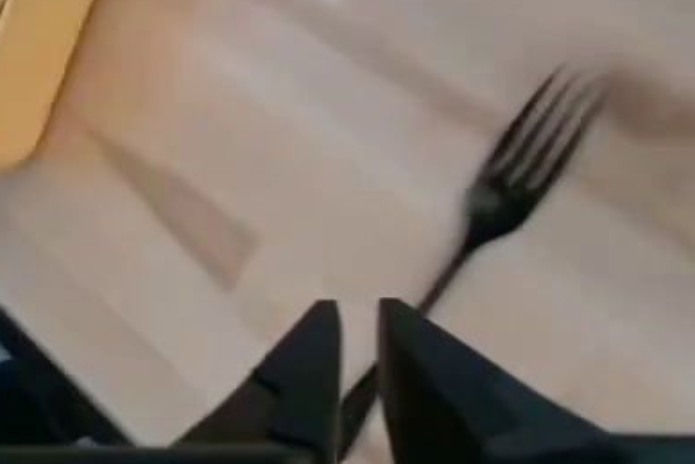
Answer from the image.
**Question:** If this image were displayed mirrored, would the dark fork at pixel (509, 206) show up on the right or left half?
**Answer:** Left

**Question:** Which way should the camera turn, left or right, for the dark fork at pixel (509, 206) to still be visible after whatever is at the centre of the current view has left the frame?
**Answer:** Right

